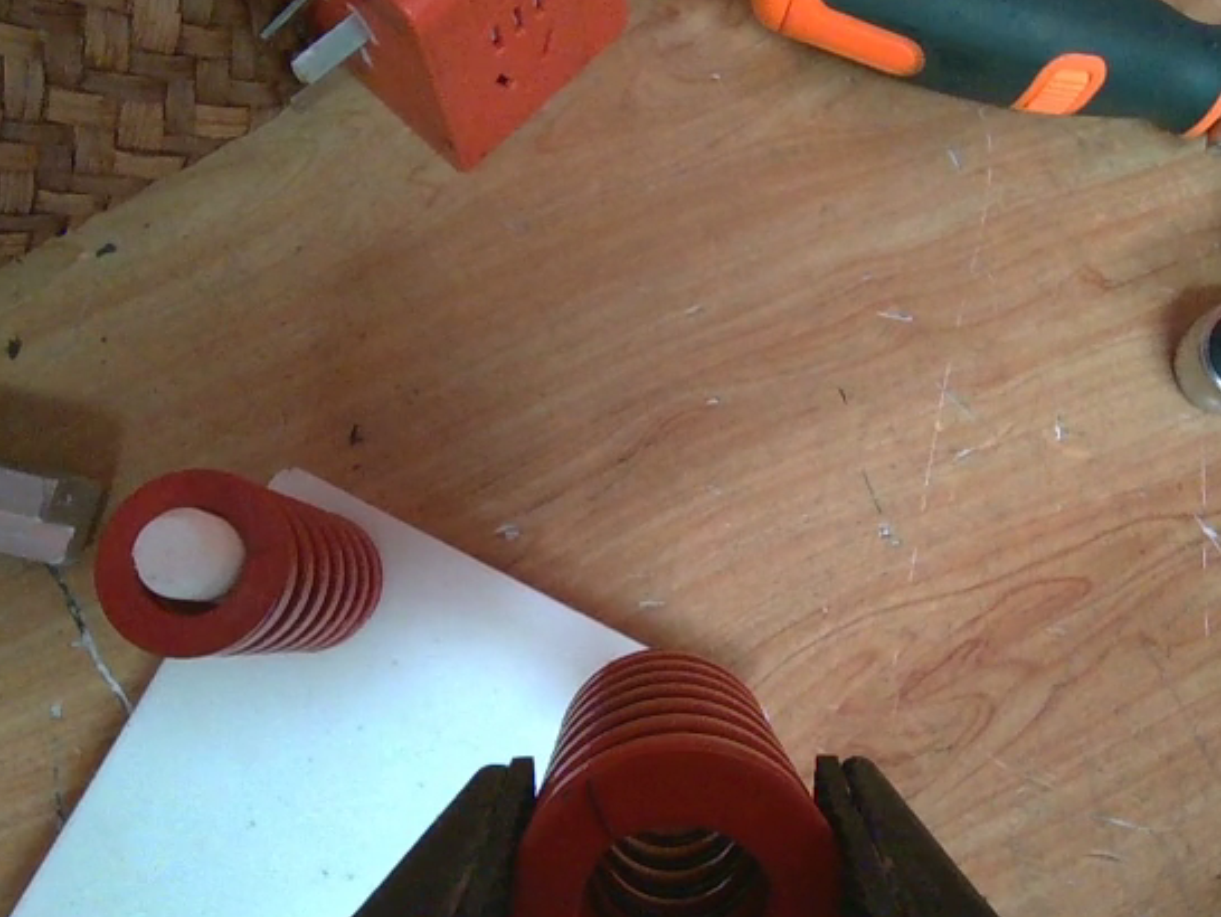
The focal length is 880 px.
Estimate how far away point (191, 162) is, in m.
0.199
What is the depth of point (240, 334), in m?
0.210
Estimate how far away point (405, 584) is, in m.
0.185
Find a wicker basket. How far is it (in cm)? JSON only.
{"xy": [99, 65], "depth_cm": 16.9}
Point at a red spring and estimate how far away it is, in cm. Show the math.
Location: (307, 587)
Edges: (239, 477), (239, 651)
Size in the image = 651 - 477 = 174 px
True size ≈ 2.7 cm
Depth = focal length * true size / size in the image = 880 * 2.7 / 174 = 13.7 cm
